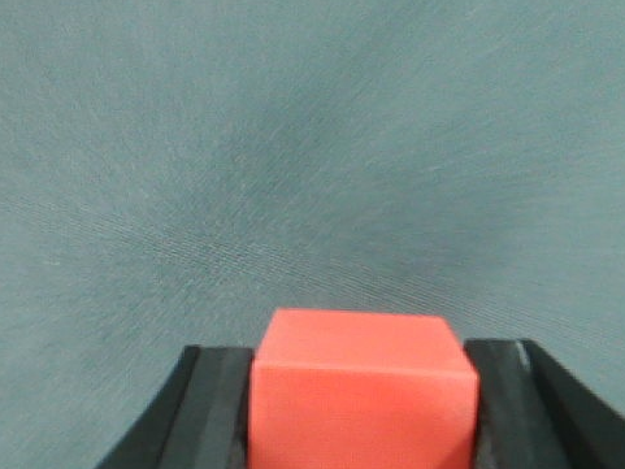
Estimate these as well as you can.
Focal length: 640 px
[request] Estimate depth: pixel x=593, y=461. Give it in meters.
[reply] It's roughly 0.075 m from the lens.
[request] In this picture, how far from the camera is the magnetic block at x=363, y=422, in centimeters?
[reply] Depth: 9.8 cm.
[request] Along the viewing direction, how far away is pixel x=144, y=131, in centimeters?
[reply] Roughly 26.6 cm from the viewpoint.
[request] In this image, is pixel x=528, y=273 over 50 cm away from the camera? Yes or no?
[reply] No.
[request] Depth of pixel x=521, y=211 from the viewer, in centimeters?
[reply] The camera is 24.8 cm from pixel x=521, y=211.
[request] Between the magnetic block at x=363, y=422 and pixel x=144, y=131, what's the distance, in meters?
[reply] Straight line: 0.197 m.
